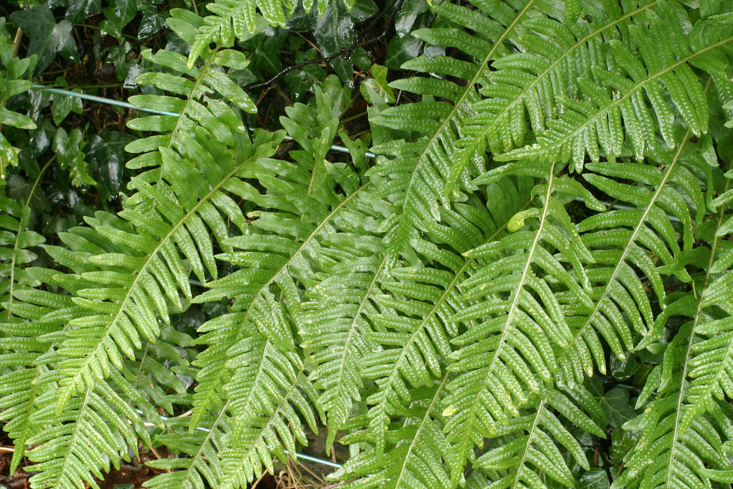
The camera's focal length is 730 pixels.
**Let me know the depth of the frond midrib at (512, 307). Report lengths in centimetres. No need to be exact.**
64 cm

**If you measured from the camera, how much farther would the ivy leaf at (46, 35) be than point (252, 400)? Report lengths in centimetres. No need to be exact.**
15 cm

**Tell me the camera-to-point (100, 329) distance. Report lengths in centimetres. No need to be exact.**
73 cm

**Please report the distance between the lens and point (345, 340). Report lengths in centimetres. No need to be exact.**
70 cm

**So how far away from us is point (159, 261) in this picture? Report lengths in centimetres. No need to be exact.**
74 cm

